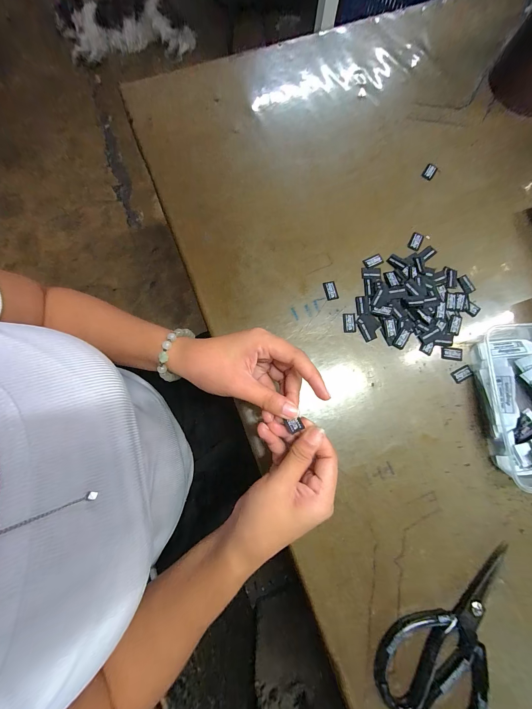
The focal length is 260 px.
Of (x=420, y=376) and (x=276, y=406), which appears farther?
(x=420, y=376)

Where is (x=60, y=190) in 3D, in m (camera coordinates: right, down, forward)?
(-0.964, -0.769, 1.228)

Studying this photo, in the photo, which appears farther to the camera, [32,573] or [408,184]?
[408,184]

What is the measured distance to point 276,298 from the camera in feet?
1.07

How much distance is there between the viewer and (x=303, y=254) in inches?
13.48

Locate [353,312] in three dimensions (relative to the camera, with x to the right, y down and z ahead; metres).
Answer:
(0.110, -0.052, 0.327)

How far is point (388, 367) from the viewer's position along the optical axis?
0.31 m

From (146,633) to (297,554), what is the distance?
0.15 meters

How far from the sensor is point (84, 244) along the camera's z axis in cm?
119.0

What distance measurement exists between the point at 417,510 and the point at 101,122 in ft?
6.21

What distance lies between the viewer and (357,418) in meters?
0.30

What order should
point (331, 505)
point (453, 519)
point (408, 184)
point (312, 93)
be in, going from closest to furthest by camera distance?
point (331, 505), point (453, 519), point (408, 184), point (312, 93)

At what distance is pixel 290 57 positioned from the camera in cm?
40.4

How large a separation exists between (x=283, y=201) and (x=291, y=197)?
0.01 metres

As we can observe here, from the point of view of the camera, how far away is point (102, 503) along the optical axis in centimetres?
18.0

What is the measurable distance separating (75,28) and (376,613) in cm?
259.3

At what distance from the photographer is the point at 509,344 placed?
316mm

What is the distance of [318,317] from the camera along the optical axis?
1.066ft

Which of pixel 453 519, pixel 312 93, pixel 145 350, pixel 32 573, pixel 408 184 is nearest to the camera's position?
pixel 32 573

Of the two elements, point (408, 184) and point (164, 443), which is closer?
point (164, 443)

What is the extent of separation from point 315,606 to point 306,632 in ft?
1.98

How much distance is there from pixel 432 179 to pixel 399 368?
0.913 ft

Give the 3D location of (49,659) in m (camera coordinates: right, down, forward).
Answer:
(-0.115, 0.162, 0.138)
